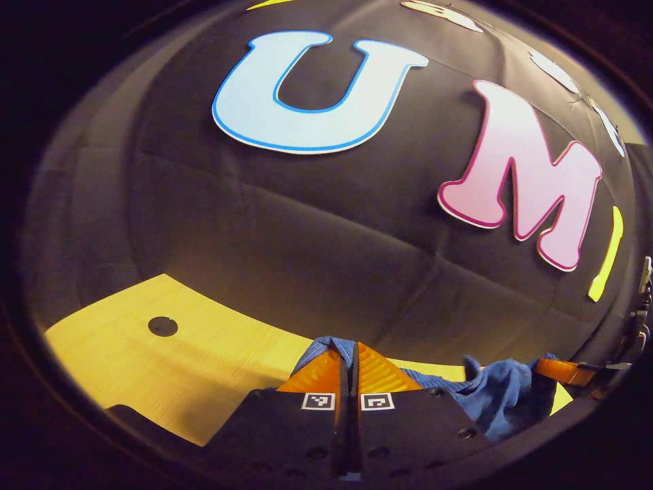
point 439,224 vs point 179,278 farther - Point 179,278.
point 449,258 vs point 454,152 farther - Point 449,258.
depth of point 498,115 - 183 mm.
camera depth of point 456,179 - 234 mm.
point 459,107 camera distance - 199 mm.
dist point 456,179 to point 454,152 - 43 mm.
